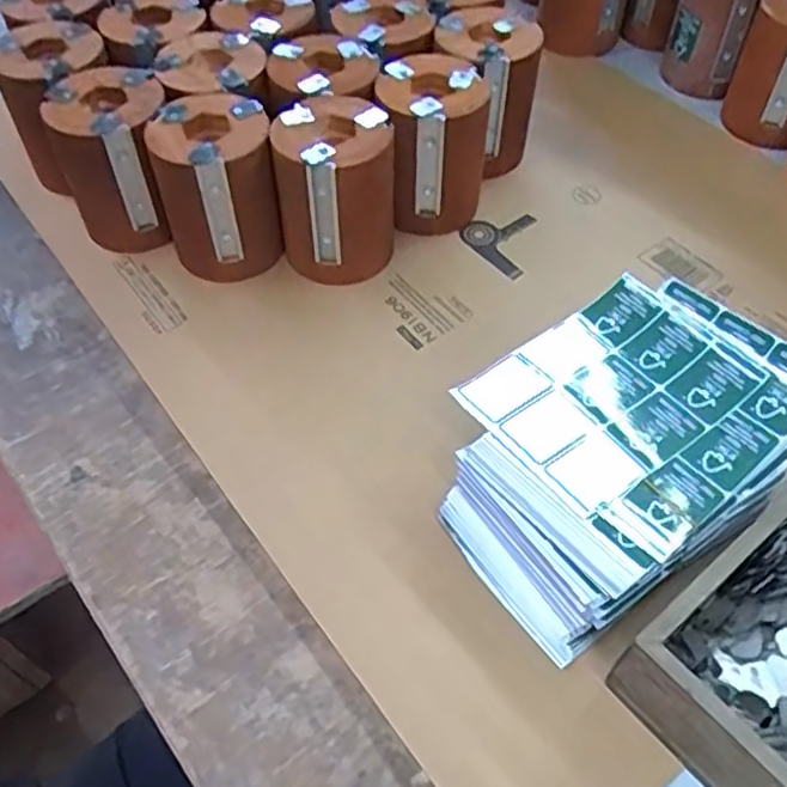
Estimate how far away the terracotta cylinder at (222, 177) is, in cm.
52.6
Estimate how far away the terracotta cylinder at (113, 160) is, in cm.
54.5
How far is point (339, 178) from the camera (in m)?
0.487
